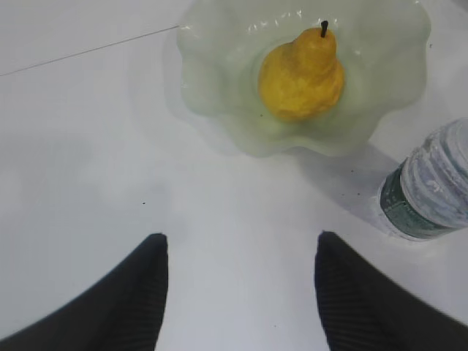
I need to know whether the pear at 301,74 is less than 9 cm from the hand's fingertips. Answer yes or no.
no
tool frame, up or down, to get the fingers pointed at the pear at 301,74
up
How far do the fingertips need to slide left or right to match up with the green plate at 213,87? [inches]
1.0 in to the left
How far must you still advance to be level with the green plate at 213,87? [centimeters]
24.5 cm
